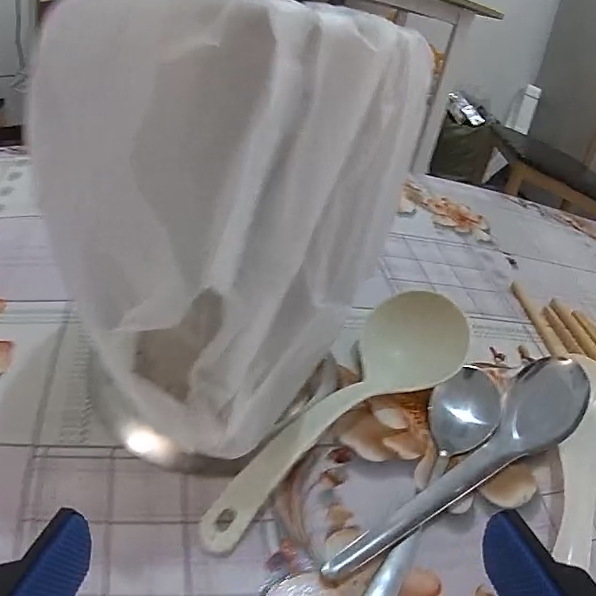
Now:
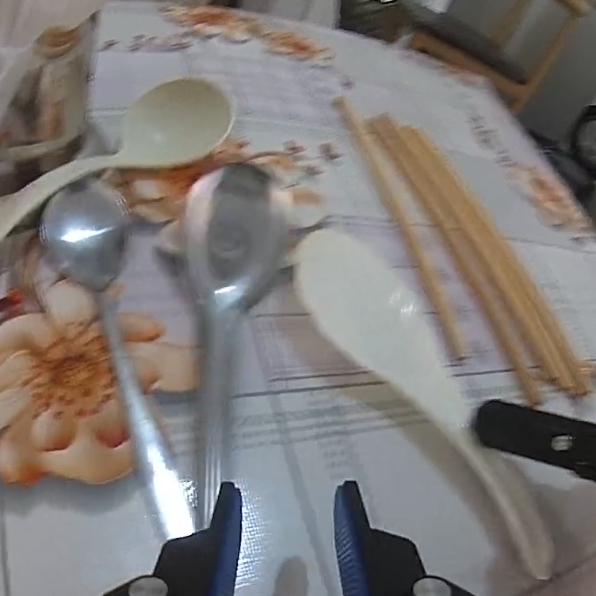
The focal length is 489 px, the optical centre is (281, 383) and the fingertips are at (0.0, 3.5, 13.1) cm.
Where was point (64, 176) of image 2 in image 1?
[328, 413]
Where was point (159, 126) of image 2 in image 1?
[397, 343]
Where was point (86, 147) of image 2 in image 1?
[326, 371]
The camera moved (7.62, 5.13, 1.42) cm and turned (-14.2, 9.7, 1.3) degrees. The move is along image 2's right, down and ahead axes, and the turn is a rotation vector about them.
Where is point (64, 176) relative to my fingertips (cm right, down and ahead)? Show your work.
In image 1: (328, 413)
Lens distortion: too large to triangulate
Depth by eye: about 17.8 cm
Right of the camera: about -9.1 cm
Down from the camera: about -8.7 cm
From the fingertips = (right, down, depth) - fingertips = (-9.1, -8.7, 17.8) - (0.0, 3.5, 13.1) = (-9.1, -12.2, 4.7) cm
Between the fingers? no
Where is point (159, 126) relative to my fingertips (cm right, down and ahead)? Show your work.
In image 1: (397, 343)
Lens distortion: too large to triangulate
Depth by eye: about 22.4 cm
Right of the camera: about -6.3 cm
Down from the camera: about -13.4 cm
From the fingertips = (right, down, depth) - fingertips = (-6.3, -13.4, 22.4) - (0.0, 3.5, 13.1) = (-6.3, -16.9, 9.3) cm
Between the fingers? no
